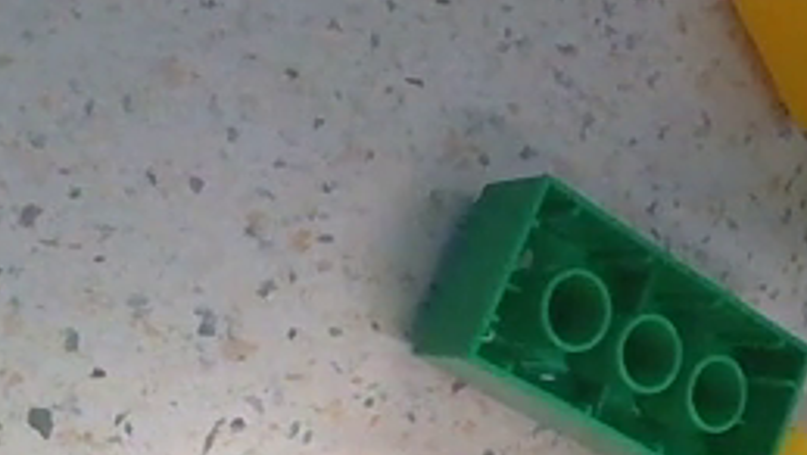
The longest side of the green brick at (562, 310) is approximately 67 mm.
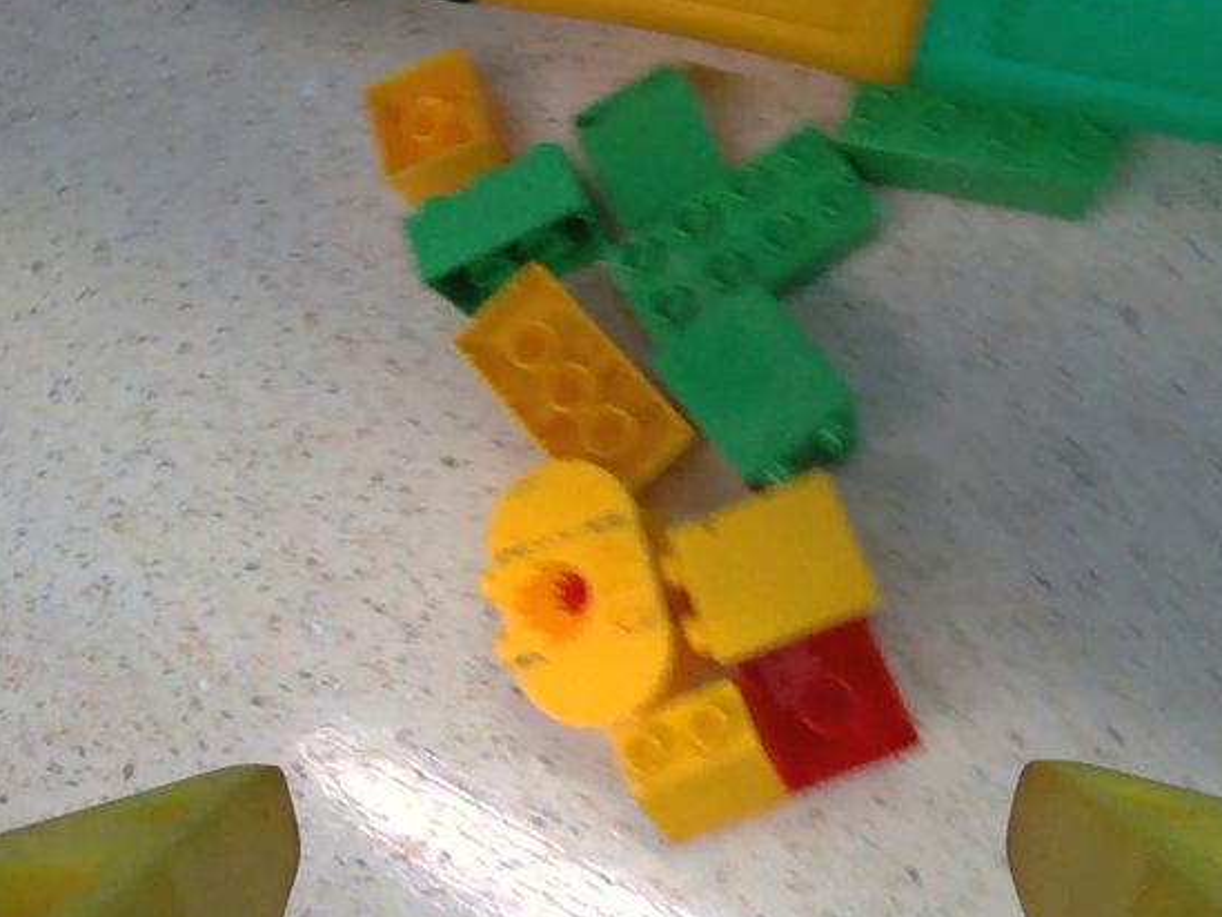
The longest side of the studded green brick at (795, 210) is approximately 64 mm.
